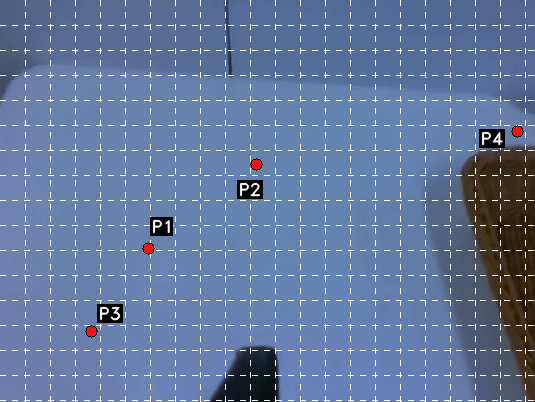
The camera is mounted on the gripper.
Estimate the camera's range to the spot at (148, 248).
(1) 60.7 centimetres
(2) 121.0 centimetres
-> (1)
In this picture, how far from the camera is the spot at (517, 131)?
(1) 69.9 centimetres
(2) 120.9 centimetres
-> (1)
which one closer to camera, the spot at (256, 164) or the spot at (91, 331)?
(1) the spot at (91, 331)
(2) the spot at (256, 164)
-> (1)
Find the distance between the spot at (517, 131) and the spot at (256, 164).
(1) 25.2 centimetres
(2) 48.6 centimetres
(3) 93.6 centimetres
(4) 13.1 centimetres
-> (1)
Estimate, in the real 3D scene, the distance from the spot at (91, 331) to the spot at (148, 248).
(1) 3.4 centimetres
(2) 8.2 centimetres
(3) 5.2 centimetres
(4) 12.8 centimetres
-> (2)
